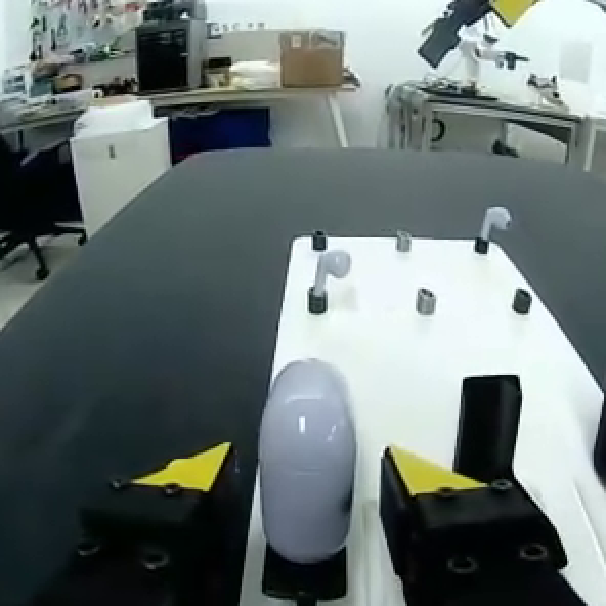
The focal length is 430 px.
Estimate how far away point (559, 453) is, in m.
0.14
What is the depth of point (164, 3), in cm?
217.8
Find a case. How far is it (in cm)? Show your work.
Location: (306, 426)
Endpoints: (258, 462), (355, 462)
Span in the image = 355 - 258 = 97 px
True span ≈ 2.2 cm
Distance = focal length · true span / span in the image = 430 · 2.2 / 97 = 9.8 cm
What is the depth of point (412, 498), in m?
0.08
